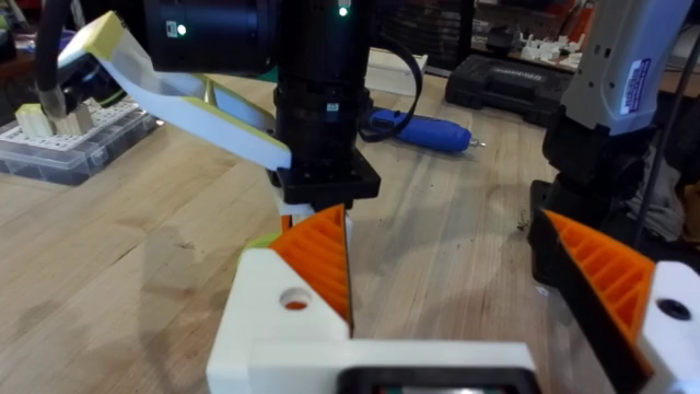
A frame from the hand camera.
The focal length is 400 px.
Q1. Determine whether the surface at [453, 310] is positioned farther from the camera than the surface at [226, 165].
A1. no

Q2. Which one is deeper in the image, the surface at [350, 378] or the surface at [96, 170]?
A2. the surface at [96, 170]

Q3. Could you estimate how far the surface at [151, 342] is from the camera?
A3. approx. 31.5 centimeters

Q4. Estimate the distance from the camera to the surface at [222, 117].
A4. approx. 24.0 centimeters

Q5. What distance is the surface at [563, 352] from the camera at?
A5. approx. 34.0 centimeters

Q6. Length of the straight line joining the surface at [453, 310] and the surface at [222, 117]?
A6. approx. 26.3 centimeters

